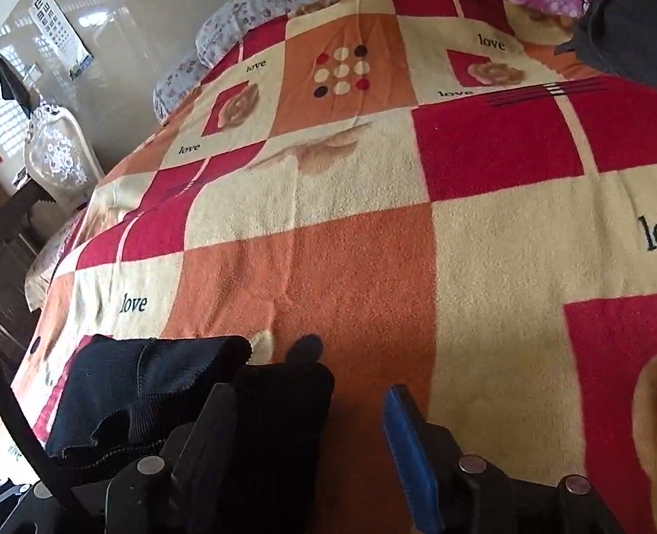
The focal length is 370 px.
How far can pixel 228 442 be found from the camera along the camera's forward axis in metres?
0.088

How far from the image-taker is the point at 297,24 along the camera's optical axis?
2.418 feet

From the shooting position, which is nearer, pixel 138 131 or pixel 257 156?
pixel 257 156

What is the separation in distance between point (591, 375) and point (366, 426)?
0.406 feet

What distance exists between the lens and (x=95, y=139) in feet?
4.742

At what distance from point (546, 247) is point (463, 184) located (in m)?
0.079

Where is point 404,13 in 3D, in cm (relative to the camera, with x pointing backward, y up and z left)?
(-63.0, 53.5, -16.6)

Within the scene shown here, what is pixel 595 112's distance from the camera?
0.219m

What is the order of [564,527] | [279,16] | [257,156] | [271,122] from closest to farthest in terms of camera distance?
[564,527] → [257,156] → [271,122] → [279,16]

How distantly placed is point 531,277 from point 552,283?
1.5 centimetres

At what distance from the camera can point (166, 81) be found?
97.9 centimetres

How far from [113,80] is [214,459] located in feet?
5.688

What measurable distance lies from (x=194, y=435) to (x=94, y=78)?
1.802 metres

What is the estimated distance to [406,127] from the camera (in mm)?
298

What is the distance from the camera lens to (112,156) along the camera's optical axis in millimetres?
1491

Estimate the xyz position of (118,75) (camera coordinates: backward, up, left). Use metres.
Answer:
(-1.250, 0.856, 0.880)

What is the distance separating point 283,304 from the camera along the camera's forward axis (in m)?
0.283

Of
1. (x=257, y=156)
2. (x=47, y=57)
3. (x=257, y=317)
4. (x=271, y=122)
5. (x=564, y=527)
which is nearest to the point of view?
(x=564, y=527)

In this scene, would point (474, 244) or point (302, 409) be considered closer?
point (302, 409)

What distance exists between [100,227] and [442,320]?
0.720 meters

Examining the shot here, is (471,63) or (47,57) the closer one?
(471,63)

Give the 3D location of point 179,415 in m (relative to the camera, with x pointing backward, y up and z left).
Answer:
(-0.132, -0.060, 0.060)

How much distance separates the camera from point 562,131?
0.759 feet
